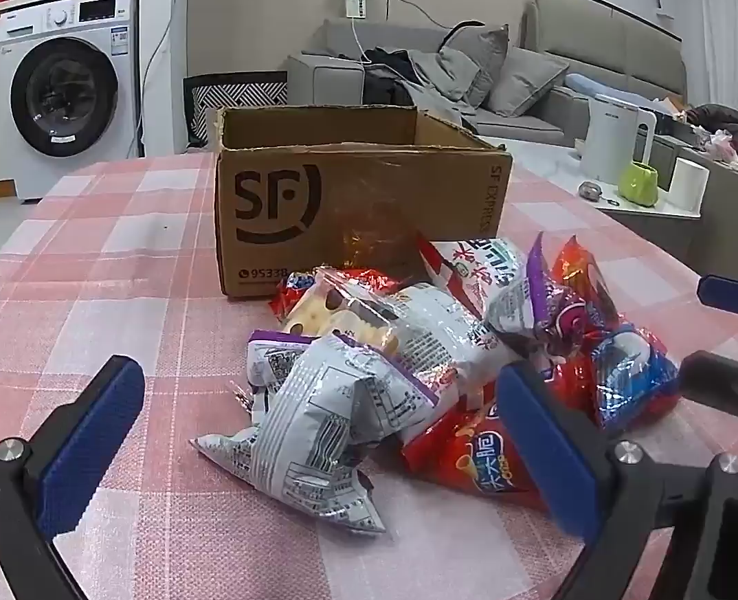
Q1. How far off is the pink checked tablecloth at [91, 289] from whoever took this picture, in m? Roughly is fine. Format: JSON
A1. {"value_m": 0.27}

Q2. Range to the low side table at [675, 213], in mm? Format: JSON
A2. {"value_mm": 881}

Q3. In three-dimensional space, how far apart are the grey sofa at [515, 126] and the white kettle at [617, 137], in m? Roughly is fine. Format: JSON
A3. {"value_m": 0.80}

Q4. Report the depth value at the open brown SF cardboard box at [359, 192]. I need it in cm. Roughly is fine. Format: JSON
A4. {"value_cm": 27}

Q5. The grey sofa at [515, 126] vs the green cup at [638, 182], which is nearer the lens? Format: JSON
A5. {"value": "green cup"}

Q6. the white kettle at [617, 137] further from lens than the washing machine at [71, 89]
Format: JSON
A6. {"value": false}

